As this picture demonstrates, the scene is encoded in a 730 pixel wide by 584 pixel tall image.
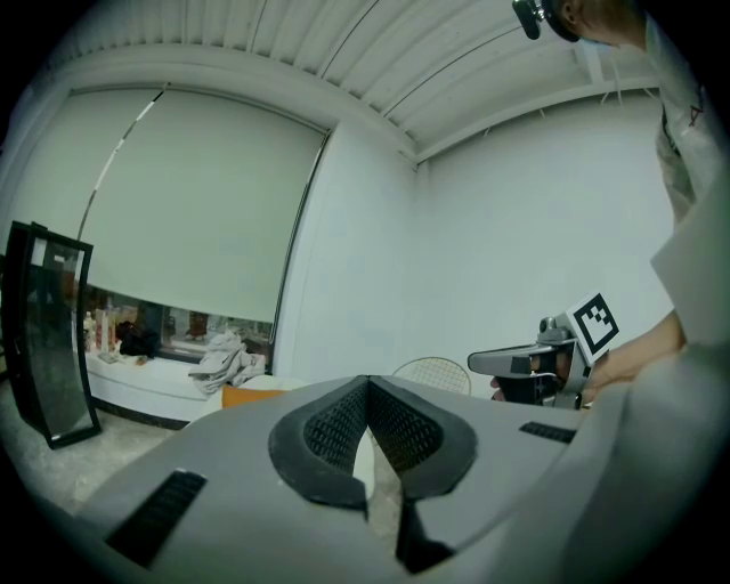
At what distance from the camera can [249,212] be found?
1.002 metres

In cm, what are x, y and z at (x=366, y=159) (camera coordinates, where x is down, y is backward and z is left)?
(-120.4, -133.8, -1.3)

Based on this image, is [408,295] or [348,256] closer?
[348,256]

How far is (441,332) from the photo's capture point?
1.267m

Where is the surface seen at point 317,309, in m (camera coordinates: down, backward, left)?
(0.127, -1.132, 0.322)

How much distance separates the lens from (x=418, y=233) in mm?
1619

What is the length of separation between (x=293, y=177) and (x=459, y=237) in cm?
142.4

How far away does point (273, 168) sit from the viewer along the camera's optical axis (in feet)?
3.484

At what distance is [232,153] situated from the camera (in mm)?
868

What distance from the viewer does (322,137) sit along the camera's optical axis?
126.4cm

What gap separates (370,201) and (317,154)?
65.0cm

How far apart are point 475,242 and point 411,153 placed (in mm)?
1239

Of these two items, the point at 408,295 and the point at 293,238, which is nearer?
the point at 293,238

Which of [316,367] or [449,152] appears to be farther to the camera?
[449,152]

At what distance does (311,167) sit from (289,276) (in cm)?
97.6

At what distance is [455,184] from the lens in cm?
134.7

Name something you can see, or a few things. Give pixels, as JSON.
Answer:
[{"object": "orange cushion", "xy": [245, 395]}]

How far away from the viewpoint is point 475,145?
118.9 centimetres
